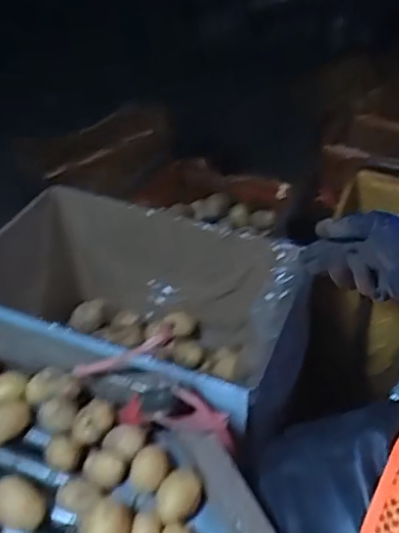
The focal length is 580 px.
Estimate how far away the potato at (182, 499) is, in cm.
53.0
